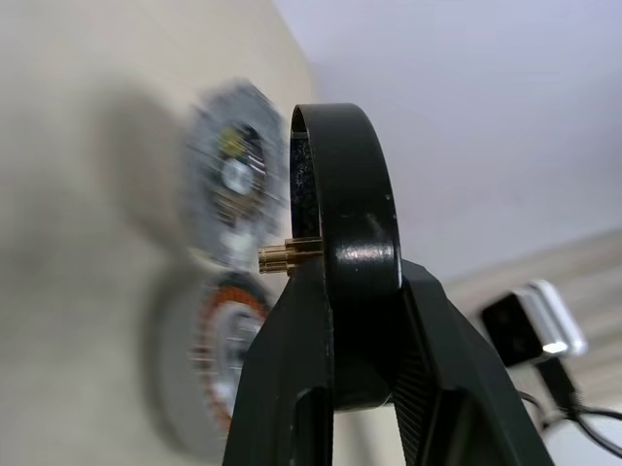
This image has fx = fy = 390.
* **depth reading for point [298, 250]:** 11.0 centimeters
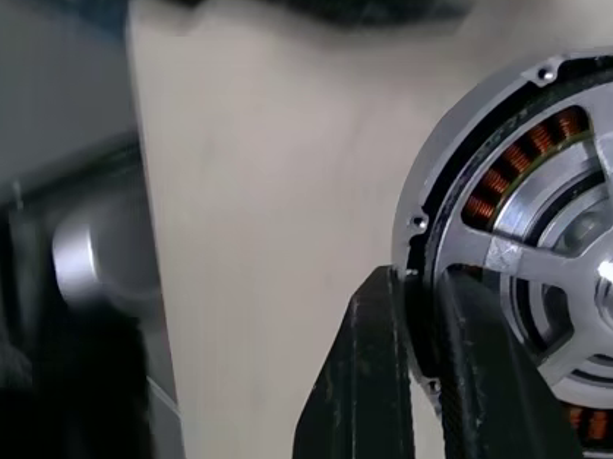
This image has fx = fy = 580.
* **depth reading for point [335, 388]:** 7.0 centimeters
